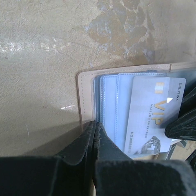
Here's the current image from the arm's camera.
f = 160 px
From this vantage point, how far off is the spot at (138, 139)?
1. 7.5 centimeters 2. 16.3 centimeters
2
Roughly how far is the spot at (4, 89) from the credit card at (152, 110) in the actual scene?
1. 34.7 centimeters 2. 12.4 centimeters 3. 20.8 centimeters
2
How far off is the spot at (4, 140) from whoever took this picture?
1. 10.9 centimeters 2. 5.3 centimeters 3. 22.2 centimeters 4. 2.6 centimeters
1
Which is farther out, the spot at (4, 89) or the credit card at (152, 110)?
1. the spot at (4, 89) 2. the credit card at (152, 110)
2
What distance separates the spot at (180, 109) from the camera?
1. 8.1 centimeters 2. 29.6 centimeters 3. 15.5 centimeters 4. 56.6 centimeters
3
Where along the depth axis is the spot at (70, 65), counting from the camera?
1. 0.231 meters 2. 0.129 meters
2
